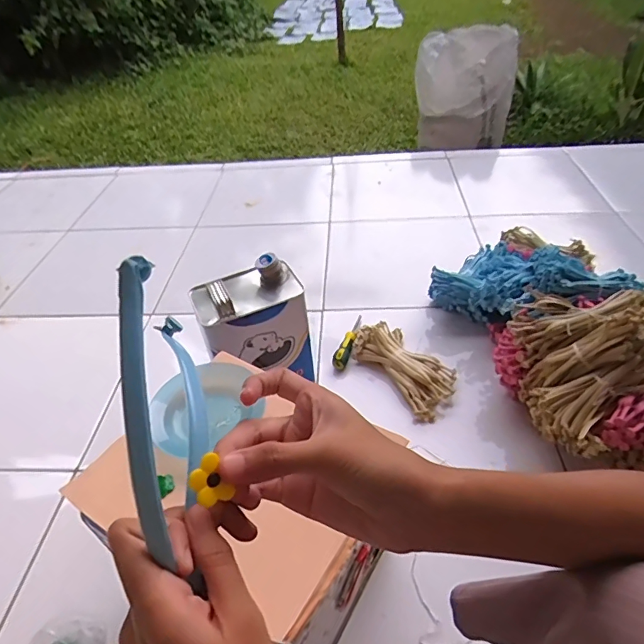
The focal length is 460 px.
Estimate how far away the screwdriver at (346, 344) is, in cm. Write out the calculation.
Edges: (359, 315), (337, 371)
Real size parallel to the image plane ≈ 12.2 cm
Size in the image = sqrt((359 - 337)^2 + (371 - 315)^2) = 60 px
Distance from the camera = focal length * real size / size in the image = 460 * 12.2 / 60 = 93.5 cm
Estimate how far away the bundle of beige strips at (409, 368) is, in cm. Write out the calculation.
Edges: (361, 326), (448, 404)
Real size parallel to the image plane ≈ 22.1 cm
Size in the image = sqrt((448 - 361)^2 + (404 - 326)^2) = 117 px
Distance from the camera = focal length * real size / size in the image = 460 * 22.1 / 117 = 86.9 cm
